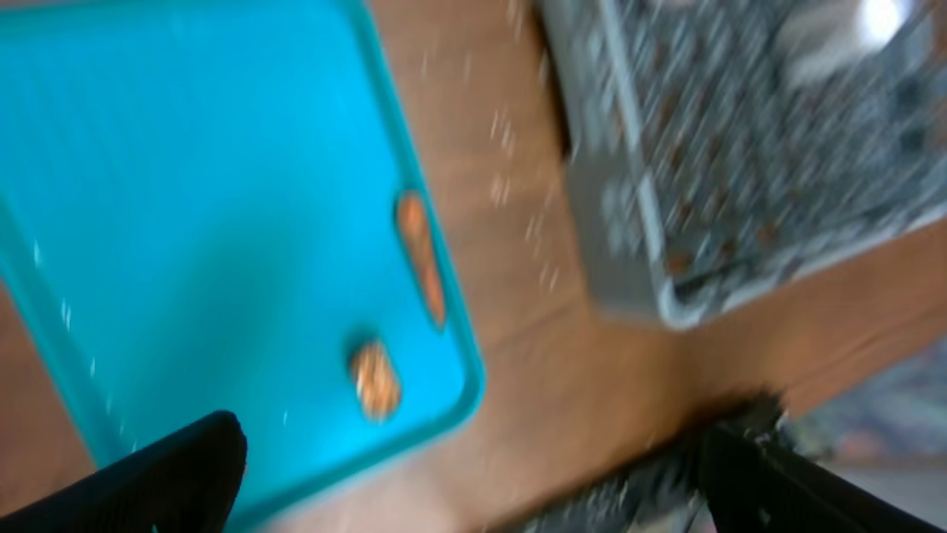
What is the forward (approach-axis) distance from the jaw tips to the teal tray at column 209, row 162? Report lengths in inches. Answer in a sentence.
The gripper's remaining advance to be level with the teal tray at column 209, row 162 is 11.8 inches.
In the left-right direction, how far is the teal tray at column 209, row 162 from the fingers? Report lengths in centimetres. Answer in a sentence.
Lining my fingers up with the teal tray at column 209, row 162 takes a sideways move of 20.8 centimetres left.
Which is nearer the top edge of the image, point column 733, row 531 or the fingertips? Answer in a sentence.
The fingertips are nearer the top of the image than point column 733, row 531.
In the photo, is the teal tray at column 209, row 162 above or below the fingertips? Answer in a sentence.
In the photo, the teal tray at column 209, row 162 is above the fingertips.
